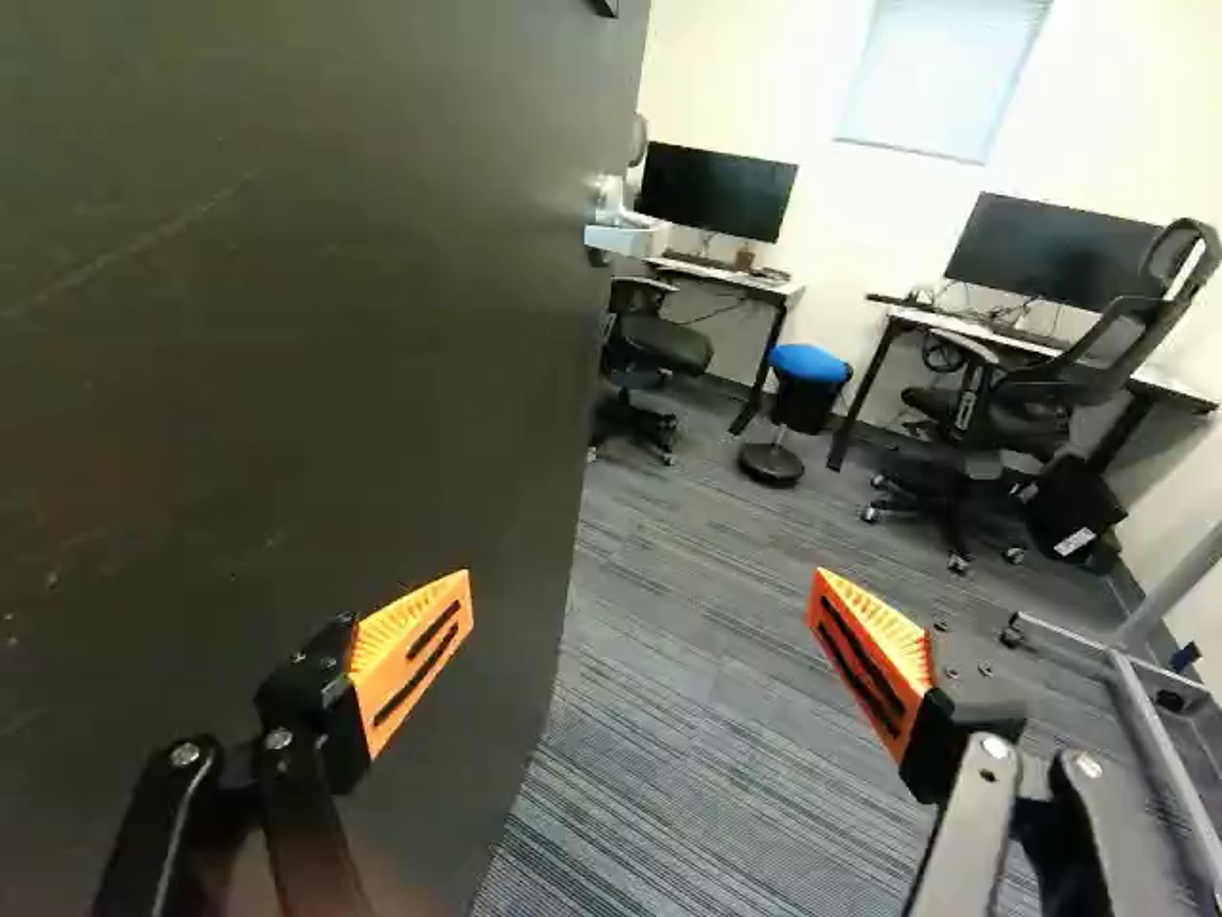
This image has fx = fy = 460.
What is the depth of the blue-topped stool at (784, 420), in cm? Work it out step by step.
Actual size ≈ 60.5 cm
Endpoints: (756, 477), (819, 349)
Size in the image = sqrt((819 - 756)^2 + (477 - 349)^2) = 143 px
Depth = focal length * actual size / size in the image = 460 * 60.5 / 143 = 194.6 cm
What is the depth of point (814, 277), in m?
2.571
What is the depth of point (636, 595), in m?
1.393
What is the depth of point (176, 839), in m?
0.084
